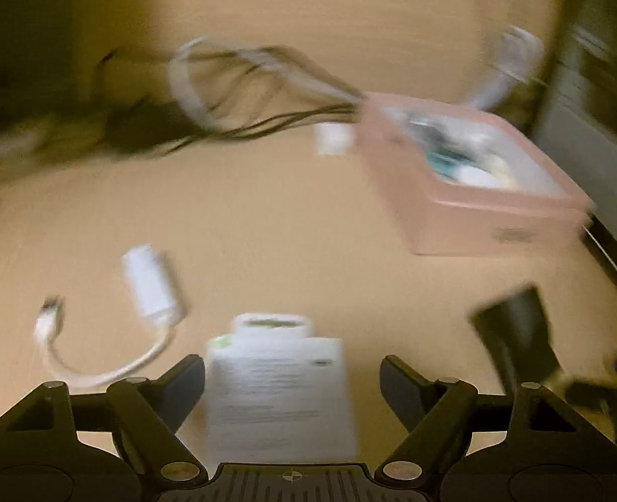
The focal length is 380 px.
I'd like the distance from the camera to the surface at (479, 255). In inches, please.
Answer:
about 11.9 inches
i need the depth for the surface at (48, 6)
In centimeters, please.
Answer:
about 29.1 centimeters
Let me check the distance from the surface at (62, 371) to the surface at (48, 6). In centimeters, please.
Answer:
about 41.2 centimeters
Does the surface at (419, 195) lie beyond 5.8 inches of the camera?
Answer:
yes
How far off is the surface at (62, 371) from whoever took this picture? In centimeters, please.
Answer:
about 17.5 centimeters
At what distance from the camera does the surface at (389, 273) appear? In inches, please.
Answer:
about 10.7 inches
